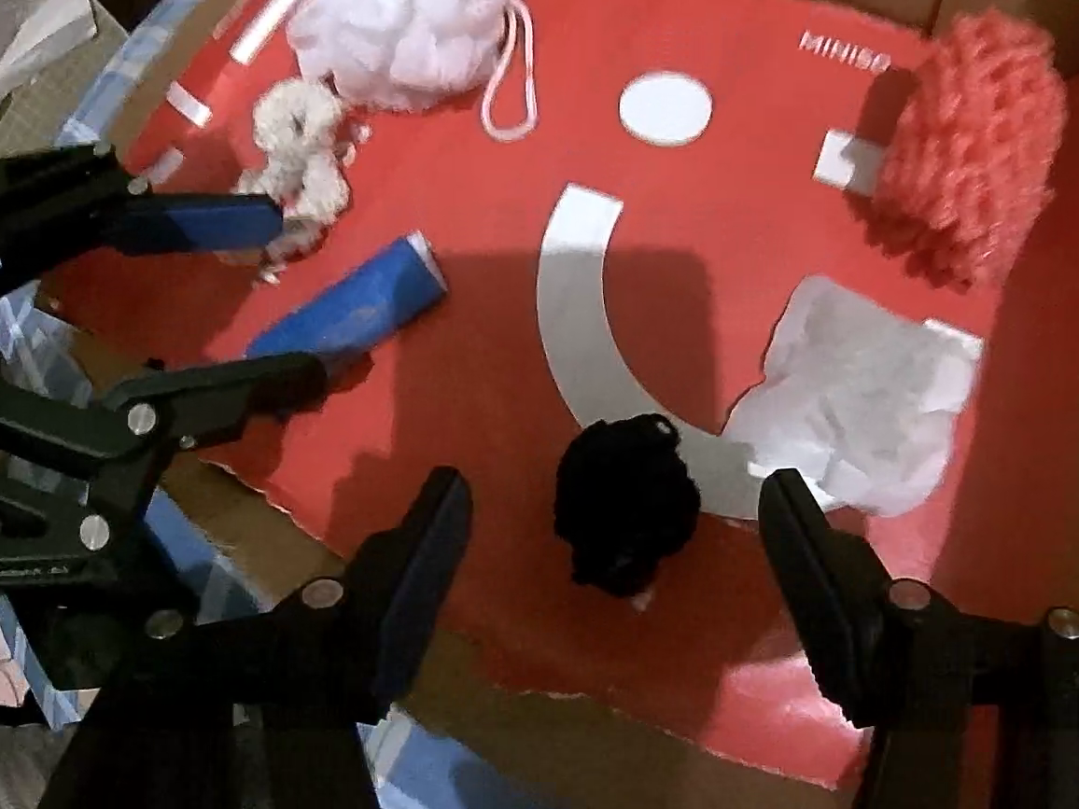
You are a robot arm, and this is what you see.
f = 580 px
<question>Seen by the camera, which item is not farther left, the black pompom or the red fuzzy toy?</question>
<answer>The red fuzzy toy.</answer>
<question>Does nudging the black pompom toward the right edge of the picture mean closing in on the red fuzzy toy sideways?</question>
<answer>Yes.</answer>
<question>Sweeping a ruler's edge top-to-bottom across the picture, which object does it meet first, the red fuzzy toy or the black pompom?</question>
<answer>The red fuzzy toy.</answer>
